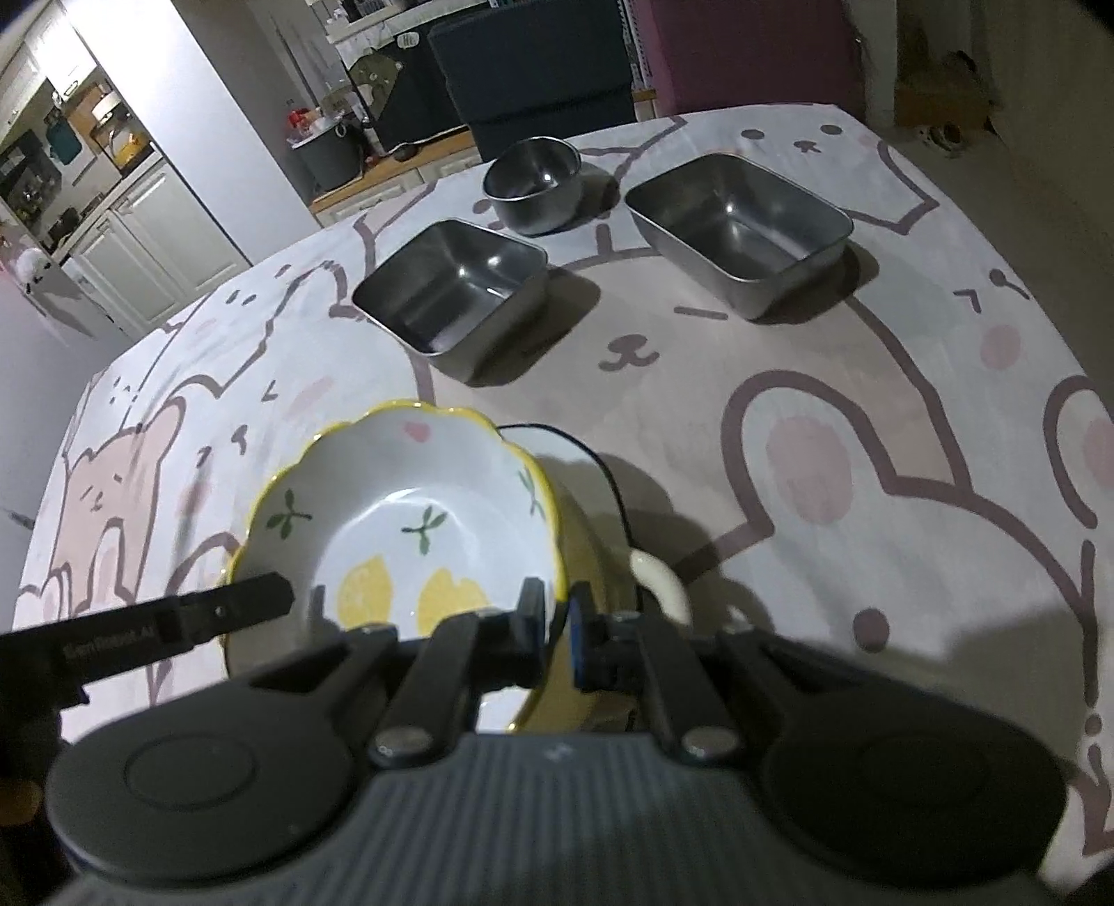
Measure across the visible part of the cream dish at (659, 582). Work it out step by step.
Actual span ≈ 3.1 cm
Opposite edges: (633, 548), (692, 622)
Span in pixels = √((692 − 633)² + (622 − 548)²) = 95 px
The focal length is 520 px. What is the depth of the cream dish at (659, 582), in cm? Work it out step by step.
Distance = focal length × actual span ÷ span in pixels = 520 × 3.1 ÷ 95 = 17.0 cm
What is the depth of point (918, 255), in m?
0.279
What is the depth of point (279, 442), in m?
0.361
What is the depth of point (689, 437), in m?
0.267
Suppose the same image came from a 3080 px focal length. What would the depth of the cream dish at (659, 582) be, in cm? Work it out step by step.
Distance = focal length × actual span ÷ span in pixels = 3080 × 3.1 ÷ 95 = 100.5 cm
